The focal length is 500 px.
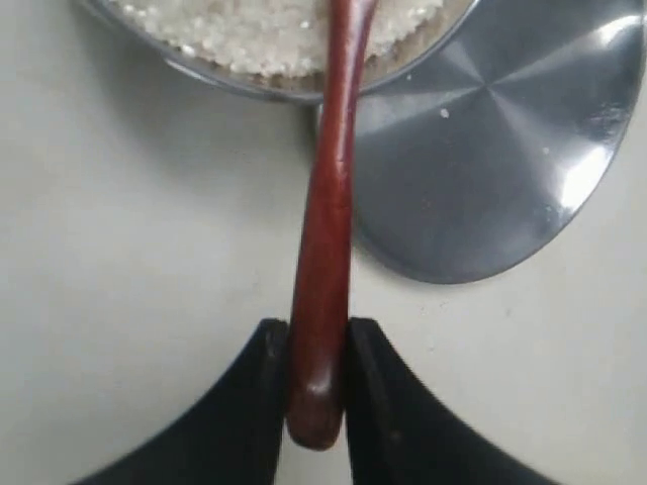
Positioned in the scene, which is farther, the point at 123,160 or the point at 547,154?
the point at 547,154

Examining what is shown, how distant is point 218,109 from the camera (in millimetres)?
181

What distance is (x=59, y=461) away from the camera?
195 mm

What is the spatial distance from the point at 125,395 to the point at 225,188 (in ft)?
0.303

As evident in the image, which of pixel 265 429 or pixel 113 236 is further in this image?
pixel 113 236

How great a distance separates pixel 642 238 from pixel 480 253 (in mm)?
194

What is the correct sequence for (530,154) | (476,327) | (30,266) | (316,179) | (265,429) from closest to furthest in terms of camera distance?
(265,429) < (316,179) < (30,266) < (530,154) < (476,327)

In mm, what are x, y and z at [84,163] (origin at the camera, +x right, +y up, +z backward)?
(-78, 19, -164)

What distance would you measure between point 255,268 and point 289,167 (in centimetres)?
4.5

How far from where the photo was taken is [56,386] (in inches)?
7.27

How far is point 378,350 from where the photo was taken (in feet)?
0.326

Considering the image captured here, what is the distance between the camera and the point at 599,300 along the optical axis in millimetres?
379

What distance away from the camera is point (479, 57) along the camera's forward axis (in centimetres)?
23.6

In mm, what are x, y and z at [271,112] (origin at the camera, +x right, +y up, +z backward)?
(-20, 42, -192)

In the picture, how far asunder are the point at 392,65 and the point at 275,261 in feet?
0.344

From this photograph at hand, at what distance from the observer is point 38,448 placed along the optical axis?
189 mm

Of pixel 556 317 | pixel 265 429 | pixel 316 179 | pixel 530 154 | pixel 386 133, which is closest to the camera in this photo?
pixel 265 429

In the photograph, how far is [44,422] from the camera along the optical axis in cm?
18.7

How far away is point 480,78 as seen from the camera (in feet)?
0.789

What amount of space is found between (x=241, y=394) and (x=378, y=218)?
0.156 metres

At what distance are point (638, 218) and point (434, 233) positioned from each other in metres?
0.211

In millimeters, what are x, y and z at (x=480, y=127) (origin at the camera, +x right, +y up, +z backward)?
(79, 47, -250)

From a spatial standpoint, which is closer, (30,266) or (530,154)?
(30,266)
